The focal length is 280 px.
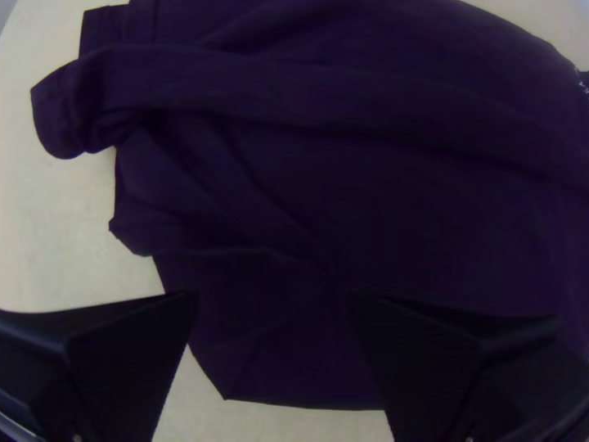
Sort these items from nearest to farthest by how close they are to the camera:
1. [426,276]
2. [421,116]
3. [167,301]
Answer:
[167,301], [421,116], [426,276]

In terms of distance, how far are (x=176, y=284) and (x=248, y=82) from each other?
11.5 cm

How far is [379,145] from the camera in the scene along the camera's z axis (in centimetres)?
14.1

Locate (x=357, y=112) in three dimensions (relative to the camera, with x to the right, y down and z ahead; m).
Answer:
(0.032, -0.054, 0.131)

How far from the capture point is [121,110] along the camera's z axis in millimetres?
113

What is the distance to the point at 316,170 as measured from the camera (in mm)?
143

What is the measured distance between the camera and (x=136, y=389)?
0.06 m

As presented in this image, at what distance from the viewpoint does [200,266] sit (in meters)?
0.15

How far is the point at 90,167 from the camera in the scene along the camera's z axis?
148 mm

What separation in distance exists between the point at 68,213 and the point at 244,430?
0.19m

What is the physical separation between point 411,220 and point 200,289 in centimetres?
12.4

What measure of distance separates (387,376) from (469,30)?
0.736 feet

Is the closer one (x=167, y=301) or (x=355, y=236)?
(x=167, y=301)

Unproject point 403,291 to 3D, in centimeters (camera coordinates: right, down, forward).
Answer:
(6.4, 4.1, 15.3)

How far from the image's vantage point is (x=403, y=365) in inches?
2.60

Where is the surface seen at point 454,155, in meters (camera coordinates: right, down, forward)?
(0.095, -0.039, 0.144)

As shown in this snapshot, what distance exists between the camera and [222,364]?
151mm

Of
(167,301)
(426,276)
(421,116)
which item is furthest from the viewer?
(426,276)

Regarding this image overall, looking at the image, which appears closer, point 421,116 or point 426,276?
point 421,116

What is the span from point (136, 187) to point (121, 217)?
0.083 feet

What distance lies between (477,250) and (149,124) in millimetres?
205

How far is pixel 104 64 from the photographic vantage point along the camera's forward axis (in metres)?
0.10

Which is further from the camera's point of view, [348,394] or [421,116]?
[348,394]
